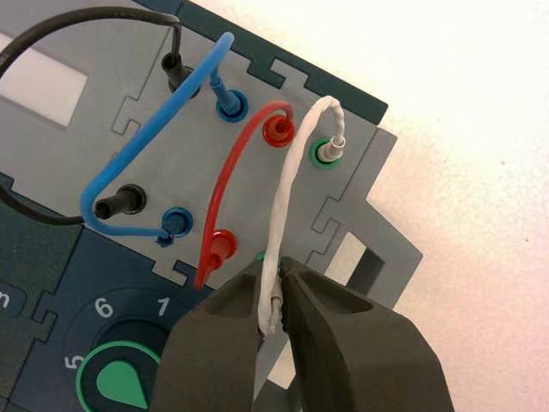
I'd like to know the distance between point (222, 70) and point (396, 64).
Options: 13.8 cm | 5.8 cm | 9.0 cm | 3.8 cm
13.8 cm

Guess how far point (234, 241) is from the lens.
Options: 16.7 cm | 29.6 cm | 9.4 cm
16.7 cm

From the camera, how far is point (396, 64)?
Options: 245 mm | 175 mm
245 mm

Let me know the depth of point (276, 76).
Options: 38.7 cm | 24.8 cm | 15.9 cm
15.9 cm

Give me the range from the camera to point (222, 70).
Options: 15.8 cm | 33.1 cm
15.8 cm

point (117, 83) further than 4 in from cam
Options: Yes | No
Yes

